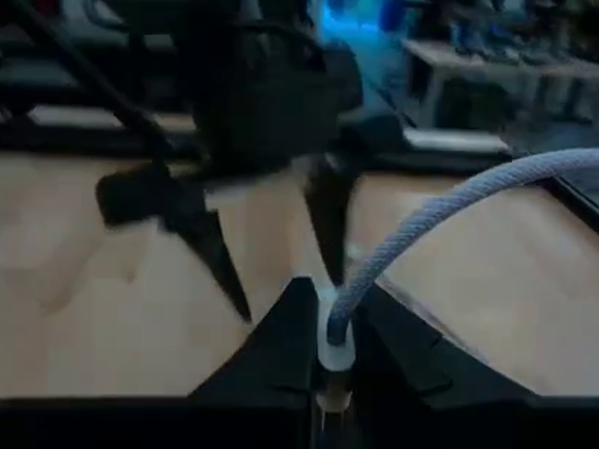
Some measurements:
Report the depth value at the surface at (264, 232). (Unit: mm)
About 457 millimeters

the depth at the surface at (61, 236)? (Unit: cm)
About 41.5 centimeters

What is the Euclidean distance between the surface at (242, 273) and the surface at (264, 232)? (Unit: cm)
About 6.9 centimeters

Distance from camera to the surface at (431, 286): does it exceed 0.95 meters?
No

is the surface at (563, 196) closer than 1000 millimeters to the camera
Yes

